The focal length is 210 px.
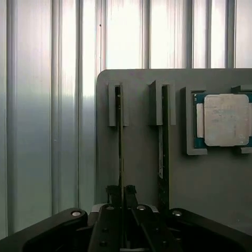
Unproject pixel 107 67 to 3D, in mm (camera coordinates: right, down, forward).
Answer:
(-17, -53, 186)

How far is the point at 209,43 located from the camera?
0.198 m

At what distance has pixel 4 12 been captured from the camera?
17.6 cm

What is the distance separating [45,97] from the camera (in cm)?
18.0

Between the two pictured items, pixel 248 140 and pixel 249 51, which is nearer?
pixel 248 140

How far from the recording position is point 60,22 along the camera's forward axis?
0.182 meters

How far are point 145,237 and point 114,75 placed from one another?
13.6 centimetres

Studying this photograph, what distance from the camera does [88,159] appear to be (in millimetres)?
184

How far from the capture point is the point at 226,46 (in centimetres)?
20.0

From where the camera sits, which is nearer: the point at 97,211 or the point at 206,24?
the point at 97,211

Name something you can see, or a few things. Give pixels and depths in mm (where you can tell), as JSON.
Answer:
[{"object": "ram", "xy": [121, 141]}, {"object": "grey tray", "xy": [216, 199], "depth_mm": 191}]

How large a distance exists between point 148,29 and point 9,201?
7.89 inches

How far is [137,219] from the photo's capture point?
0.096m

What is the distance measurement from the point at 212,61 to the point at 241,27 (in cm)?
4.3

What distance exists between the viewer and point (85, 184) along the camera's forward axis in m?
0.183

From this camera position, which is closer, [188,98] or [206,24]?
[188,98]

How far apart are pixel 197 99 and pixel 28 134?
0.149 meters

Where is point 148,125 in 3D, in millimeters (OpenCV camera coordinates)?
(19, 0, 185)
